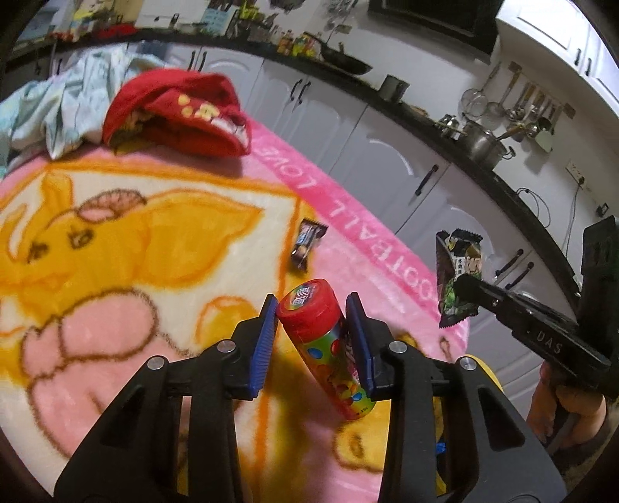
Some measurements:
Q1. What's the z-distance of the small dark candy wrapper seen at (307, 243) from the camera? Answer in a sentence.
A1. Relative to the camera, the small dark candy wrapper seen at (307, 243) sits at a depth of 24.5cm.

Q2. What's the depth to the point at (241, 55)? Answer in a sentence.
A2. From the viewpoint of this photo, the point at (241, 55) is 100.6cm away.

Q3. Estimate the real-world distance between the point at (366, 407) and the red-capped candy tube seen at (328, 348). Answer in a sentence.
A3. A string stretched from the point at (366, 407) to the red-capped candy tube seen at (328, 348) would measure 6.6cm.

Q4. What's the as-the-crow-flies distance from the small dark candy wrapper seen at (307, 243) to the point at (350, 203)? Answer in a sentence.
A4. The estimated distance from the point at (350, 203) to the small dark candy wrapper seen at (307, 243) is 17.5cm.

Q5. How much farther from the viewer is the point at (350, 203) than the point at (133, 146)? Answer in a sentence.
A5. Taking the point at (133, 146) as the reference, the point at (350, 203) is farther away by 13.5cm.

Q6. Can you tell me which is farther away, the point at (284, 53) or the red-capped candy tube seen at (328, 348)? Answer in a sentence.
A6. For the point at (284, 53) versus the red-capped candy tube seen at (328, 348), the deeper object is the point at (284, 53).

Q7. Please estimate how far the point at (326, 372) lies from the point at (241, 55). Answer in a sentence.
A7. The distance from the point at (326, 372) to the point at (241, 55) is 152.3cm.

